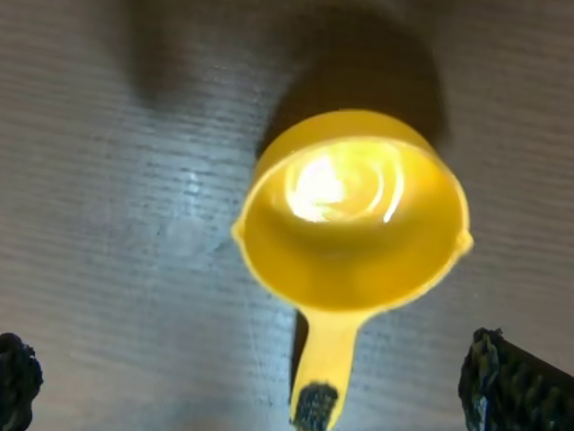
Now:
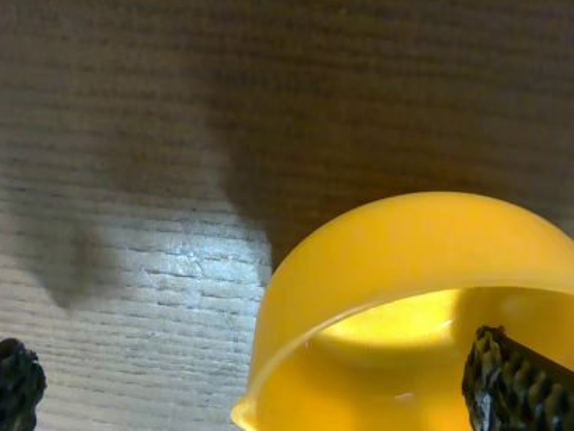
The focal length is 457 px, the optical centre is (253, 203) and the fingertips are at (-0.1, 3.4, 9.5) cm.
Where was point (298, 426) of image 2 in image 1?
[274, 265]
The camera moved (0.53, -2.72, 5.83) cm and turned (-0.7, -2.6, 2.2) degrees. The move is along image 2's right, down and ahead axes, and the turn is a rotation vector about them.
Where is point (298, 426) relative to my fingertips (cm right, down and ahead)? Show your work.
Same point in image 1: (274, 265)
Lens distortion: small
With the camera's turn undone = (274, 265) rotated by (0.7, 2.6, -2.2) degrees = (297, 258)
Disparity in y = 258 - 426 = -168 px
Pixels from centre = 258 - 203 = 55 px
Depth = (focal length × move down - pixels from centre × move ahead) / disparity = (457 × (-2.72) - 55 × 5.83) / (-168) = (-1243.04 - 320.65) / (-168) = -1563.69 / (-168) = 9.3 cm
Right of the camera = (x - centre x) × depth / focal length = (298 - 253) × 9.3 / 457 = 0.9 cm
Down from the camera = (y - centre y) × depth / focal length = (426 - 203) × 9.3 / 457 = 4.5 cm
Offset = (right, down, depth) - fingertips = (0.9, 4.5, 9.3) - (-0.1, 3.4, 9.5) = (1.0, 1.1, -0.2) cm
Between the fingers? yes
